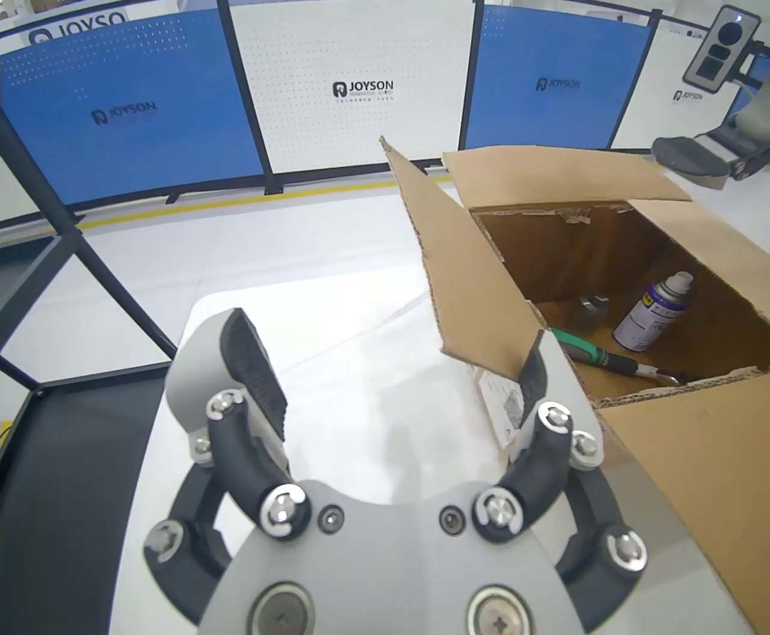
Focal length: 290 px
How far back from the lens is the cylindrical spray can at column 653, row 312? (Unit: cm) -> The camera is 31.6 cm from the cylindrical spray can at column 653, row 312.
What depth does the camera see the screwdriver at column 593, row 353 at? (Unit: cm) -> About 34.3 cm.
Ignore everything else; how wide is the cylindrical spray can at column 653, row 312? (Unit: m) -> 0.044 m, roughly.
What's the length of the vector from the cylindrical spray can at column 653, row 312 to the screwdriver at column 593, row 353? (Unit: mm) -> That's roughly 79 mm.
